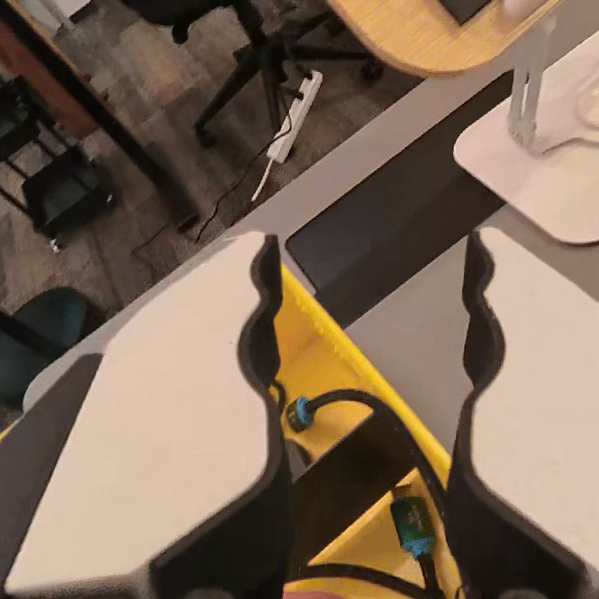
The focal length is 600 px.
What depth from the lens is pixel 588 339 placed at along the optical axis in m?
0.089

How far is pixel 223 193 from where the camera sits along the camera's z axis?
1.935m

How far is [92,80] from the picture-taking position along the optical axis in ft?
9.703

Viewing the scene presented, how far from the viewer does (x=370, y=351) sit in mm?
411

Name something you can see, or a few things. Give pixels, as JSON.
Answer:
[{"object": "yellow bin", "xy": [314, 337]}]

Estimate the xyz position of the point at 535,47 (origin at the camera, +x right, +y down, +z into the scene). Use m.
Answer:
(0.139, -0.147, 0.330)

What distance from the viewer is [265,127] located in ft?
6.675

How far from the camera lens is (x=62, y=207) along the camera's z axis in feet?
7.390

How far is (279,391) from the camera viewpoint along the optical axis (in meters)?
0.416

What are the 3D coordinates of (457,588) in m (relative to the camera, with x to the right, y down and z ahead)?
(0.082, 0.146, 0.298)

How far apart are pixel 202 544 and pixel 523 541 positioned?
3.5 centimetres

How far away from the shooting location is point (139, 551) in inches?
2.65
